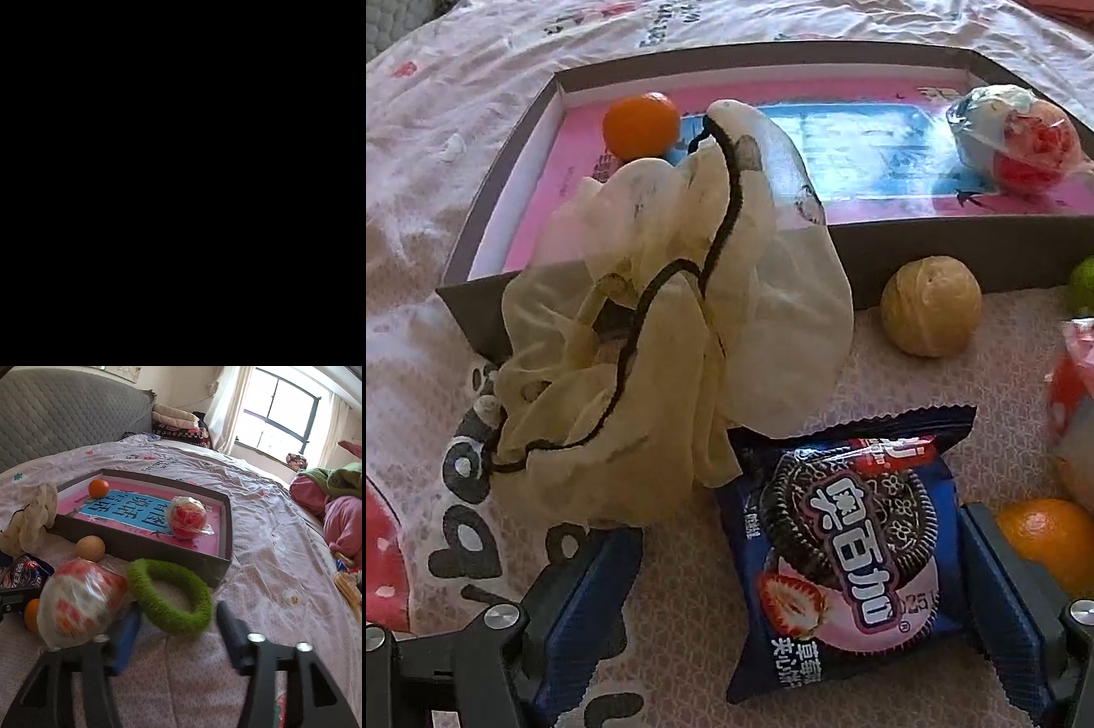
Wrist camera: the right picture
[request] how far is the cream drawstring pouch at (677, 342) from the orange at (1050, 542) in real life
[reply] 3.7 inches
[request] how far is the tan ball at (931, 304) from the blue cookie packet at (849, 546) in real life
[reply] 3.1 inches
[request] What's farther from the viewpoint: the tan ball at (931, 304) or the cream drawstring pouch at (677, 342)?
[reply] the tan ball
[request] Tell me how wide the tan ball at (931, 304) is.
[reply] 1.3 inches
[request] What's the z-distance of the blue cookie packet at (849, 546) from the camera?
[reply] 4.0 inches
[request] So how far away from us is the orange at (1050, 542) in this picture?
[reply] 4.1 inches
